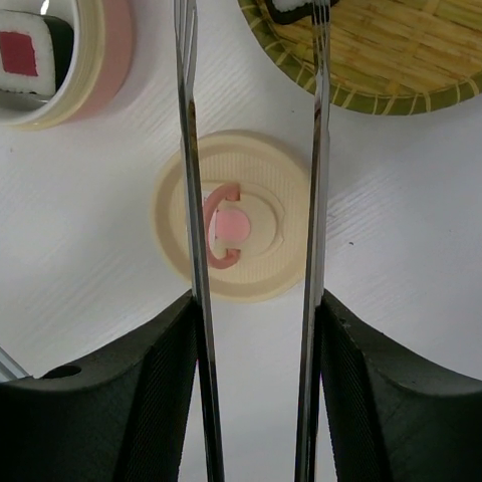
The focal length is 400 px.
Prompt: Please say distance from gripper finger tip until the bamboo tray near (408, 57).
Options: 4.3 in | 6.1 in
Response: 6.1 in

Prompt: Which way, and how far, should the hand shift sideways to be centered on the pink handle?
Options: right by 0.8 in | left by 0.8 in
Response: left by 0.8 in

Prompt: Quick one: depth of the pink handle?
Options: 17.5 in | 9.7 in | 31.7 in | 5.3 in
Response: 9.7 in

